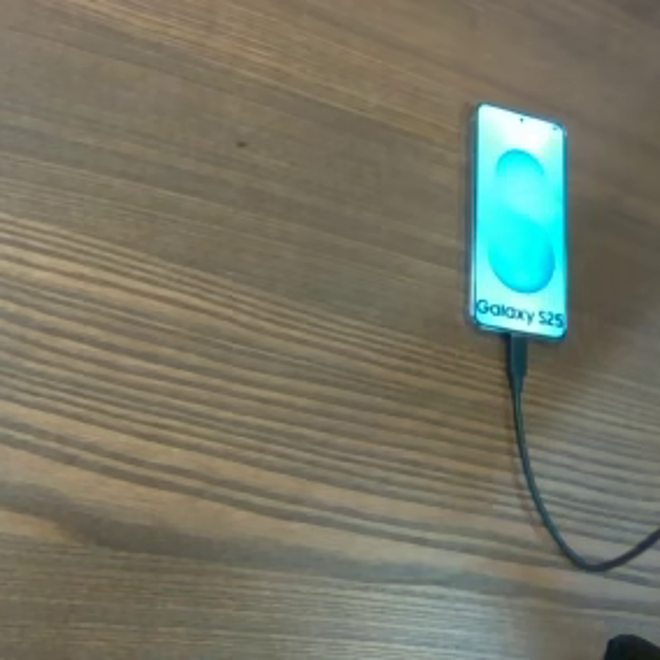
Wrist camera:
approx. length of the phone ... 0.143 m
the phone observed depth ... 0.466 m
